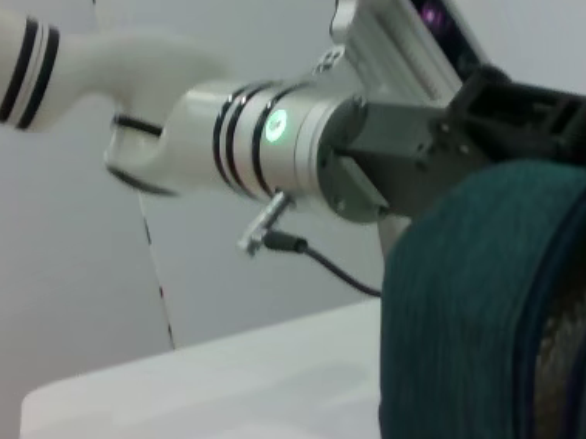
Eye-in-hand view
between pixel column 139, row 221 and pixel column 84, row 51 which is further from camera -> Pixel column 139, row 221 is deeper.
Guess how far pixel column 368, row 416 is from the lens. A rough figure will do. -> Estimated at 584 millimetres.
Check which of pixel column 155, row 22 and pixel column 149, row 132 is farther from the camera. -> Pixel column 155, row 22, by depth.
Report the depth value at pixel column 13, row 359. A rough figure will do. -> Roughly 1568 millimetres from the viewpoint.
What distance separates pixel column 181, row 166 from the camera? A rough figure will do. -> About 466 millimetres from the camera.
